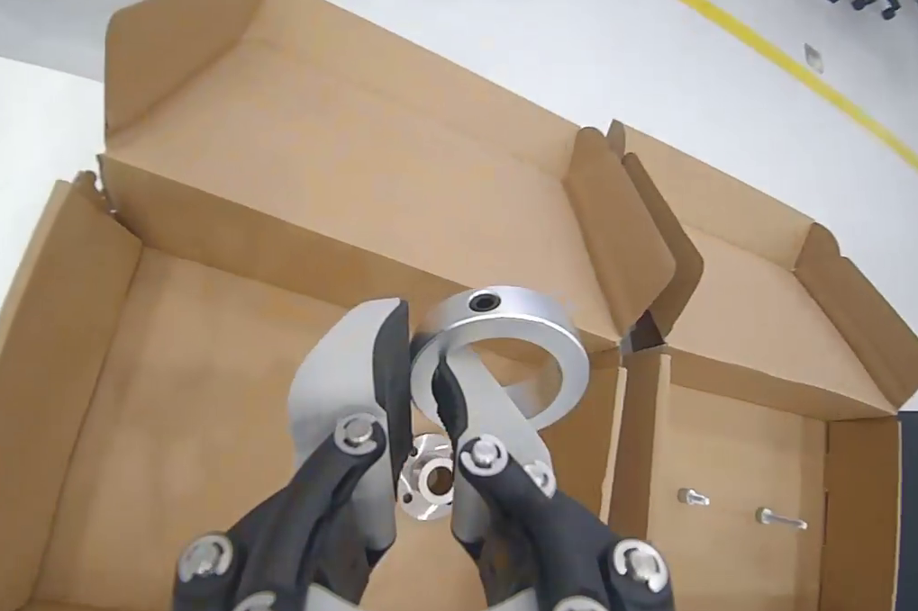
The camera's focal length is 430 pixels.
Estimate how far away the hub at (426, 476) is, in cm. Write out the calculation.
Real size ~ 5.6 cm
Edges: (426, 434), (426, 520)
Size in the image = 520 - 434 = 86 px
Distance from the camera = focal length * real size / size in the image = 430 * 5.6 / 86 = 28.0 cm
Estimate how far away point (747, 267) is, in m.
0.45
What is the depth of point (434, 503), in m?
0.27
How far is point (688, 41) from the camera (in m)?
1.51
